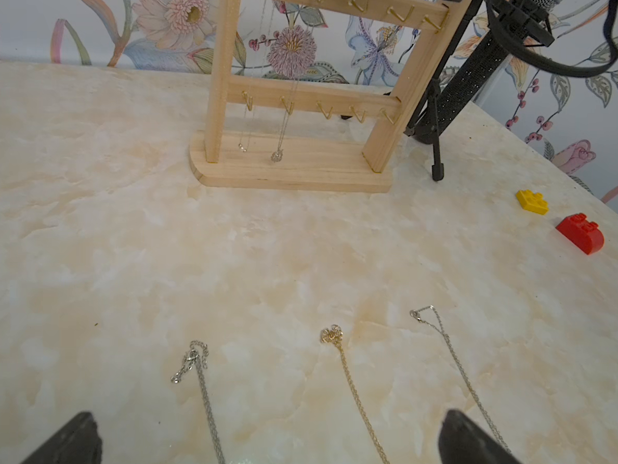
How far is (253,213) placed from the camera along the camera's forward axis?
1.159 feet

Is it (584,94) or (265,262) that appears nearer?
(265,262)

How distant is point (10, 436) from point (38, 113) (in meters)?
0.321

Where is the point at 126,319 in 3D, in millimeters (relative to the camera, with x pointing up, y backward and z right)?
(-59, -238, -132)

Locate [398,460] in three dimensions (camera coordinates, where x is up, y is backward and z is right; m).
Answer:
(-0.140, -0.237, 0.057)

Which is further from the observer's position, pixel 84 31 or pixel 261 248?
pixel 84 31

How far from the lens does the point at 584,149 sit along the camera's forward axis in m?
0.704

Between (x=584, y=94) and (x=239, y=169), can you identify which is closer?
(x=239, y=169)

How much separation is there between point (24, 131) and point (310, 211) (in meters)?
0.307

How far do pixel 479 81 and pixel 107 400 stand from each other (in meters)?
0.558

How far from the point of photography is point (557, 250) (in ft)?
1.553

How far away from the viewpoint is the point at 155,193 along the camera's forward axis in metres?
0.329

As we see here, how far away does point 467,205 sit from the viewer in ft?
1.595

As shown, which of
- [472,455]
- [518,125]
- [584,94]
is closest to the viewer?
[472,455]

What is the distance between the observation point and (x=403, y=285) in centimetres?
34.8

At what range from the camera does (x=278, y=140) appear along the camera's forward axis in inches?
17.21

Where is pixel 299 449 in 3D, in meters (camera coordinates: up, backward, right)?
(-0.128, -0.220, -0.007)

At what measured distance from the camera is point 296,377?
252 millimetres

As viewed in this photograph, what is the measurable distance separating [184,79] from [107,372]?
0.409 m

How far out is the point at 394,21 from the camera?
337 mm

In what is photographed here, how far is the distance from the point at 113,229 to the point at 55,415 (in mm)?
143

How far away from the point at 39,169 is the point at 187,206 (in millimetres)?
142

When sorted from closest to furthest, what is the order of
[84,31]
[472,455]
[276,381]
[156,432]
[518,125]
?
[472,455], [156,432], [276,381], [84,31], [518,125]
